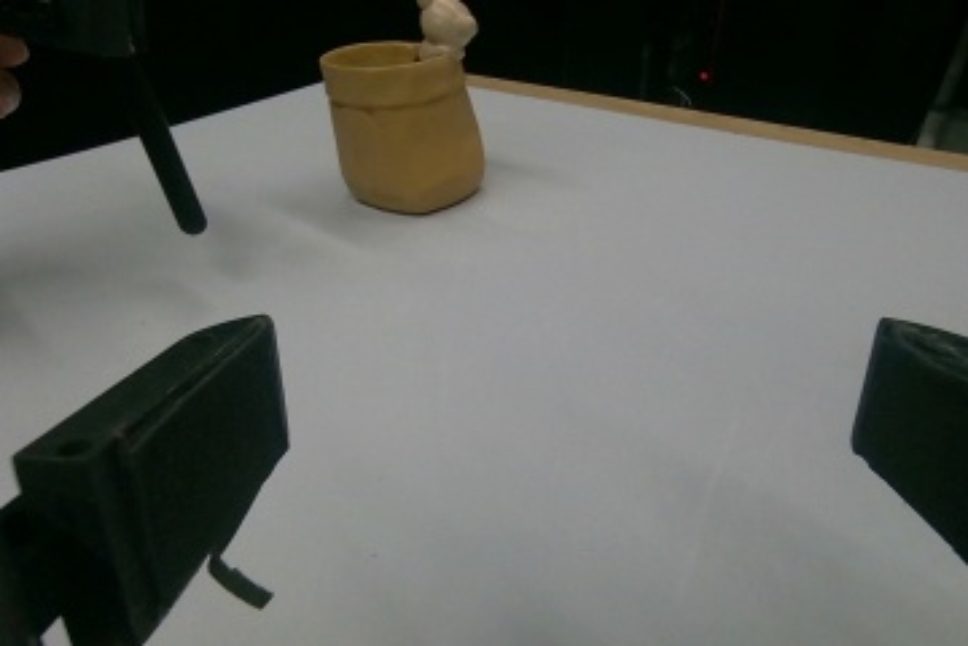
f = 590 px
Input: Teleop here, how wide is the tan cup so I can set the jaws? Answer in centimeters. Tell me briefly.
Output: Close to 7.5 cm.
Input: Estimate how far from the lens the tan cup is. Answer in centimeters. Tell me briefly.
Output: Around 29.9 cm.
